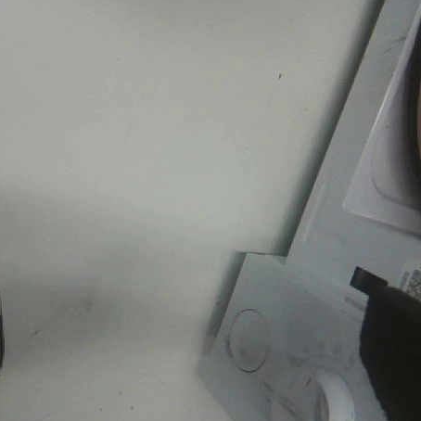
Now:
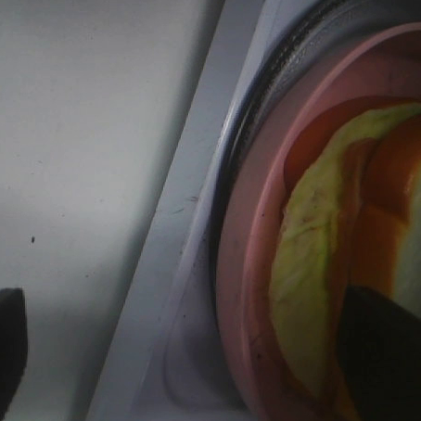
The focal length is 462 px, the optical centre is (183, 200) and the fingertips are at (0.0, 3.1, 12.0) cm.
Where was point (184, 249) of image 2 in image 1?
[395, 70]
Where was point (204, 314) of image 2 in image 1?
[400, 129]
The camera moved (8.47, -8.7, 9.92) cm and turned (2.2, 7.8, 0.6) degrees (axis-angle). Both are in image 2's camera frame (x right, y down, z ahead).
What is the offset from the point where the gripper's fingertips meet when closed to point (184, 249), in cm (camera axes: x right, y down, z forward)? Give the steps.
Match in image 1: (395, 70)
Lens distortion: small
With the camera's turn undone = (395, 70) rotated by (-2.2, -7.8, -0.6) degrees = (320, 93)
Shift in y = 93 - 249 = -156 px
Pixels from centre = 93 - 200 = -107 px
Depth = (focal length * move down - pixels from centre * move ahead) / shift = (462 * (-8.7) - (-107) * 9.92) / (-156) = (-4019.4 - (-1061.44)) / (-156) = -2957.96 / (-156) = 19.0 cm
Right of the camera = (x - centre x) * depth / focal length = (184 - 183) * 19.0 / 462 = 0.0 cm
Down from the camera = (y - centre y) * depth / focal length = (249 - 200) * 19.0 / 462 = 2.0 cm
From the fingertips = (right, down, depth) - fingertips = (0.0, 2.0, 19.0) - (0.0, 3.1, 12.0) = (0.0, -1.1, 7.0) cm
Would closing now pinch that exact spot? no
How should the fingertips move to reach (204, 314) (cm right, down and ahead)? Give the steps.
Match in image 1: (400, 129)
Lens distortion: small
With the camera's turn undone = (400, 129) rotated by (-2.2, -7.8, -0.6) degrees = (326, 148)
Shift in y = 148 - 314 = -166 px
Pixels from centre = 148 - 200 = -52 px
Depth = (focal length * move down - pixels from centre * move ahead) / shift = (462 * (-8.7) - (-52) * 9.92) / (-166) = (-4019.4 - (-515.84)) / (-166) = -3503.56 / (-166) = 21.1 cm
Right of the camera = (x - centre x) * depth / focal length = (204 - 183) * 21.1 / 462 = 1.0 cm
Down from the camera = (y - centre y) * depth / focal length = (314 - 200) * 21.1 / 462 = 5.2 cm
From the fingertips = (right, down, depth) - fingertips = (1.0, 5.2, 21.1) - (0.0, 3.1, 12.0) = (1.0, 2.1, 9.1) cm
Would closing now pinch that exact spot? no
